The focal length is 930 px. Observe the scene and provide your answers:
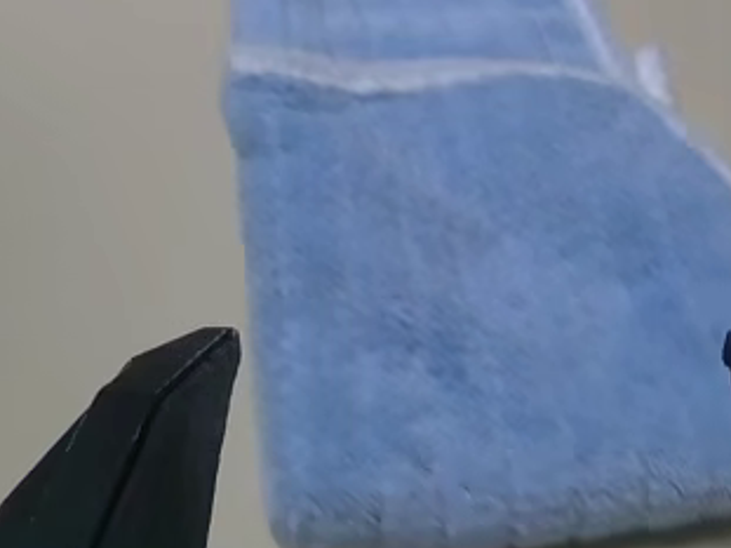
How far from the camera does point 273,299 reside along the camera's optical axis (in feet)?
0.66

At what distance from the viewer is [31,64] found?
267 mm

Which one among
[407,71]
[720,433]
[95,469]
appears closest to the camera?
[95,469]

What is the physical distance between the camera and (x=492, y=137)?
235 mm

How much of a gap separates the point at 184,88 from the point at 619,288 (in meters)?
0.13

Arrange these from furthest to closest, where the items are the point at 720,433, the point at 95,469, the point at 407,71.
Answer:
the point at 407,71
the point at 720,433
the point at 95,469

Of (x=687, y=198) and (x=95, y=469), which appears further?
(x=687, y=198)

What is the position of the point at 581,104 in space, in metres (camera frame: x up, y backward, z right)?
(0.044, -0.240, 0.056)

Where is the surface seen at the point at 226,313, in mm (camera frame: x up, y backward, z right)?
(-9, -211, -31)

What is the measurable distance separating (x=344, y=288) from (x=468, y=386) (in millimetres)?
36

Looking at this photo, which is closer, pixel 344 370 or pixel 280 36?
pixel 344 370

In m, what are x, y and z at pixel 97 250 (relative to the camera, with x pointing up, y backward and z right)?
(0.006, -0.221, -0.064)

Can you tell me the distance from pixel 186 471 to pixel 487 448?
8.9cm

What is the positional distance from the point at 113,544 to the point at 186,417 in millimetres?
24

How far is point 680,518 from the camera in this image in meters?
0.18

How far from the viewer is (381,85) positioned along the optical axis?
24.8cm

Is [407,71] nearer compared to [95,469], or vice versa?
[95,469]

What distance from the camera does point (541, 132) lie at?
0.23 m

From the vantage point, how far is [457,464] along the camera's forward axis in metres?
0.18

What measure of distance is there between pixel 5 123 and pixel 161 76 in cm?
4.4

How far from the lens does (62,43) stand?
274mm

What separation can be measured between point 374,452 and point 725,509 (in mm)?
70

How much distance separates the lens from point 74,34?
277mm
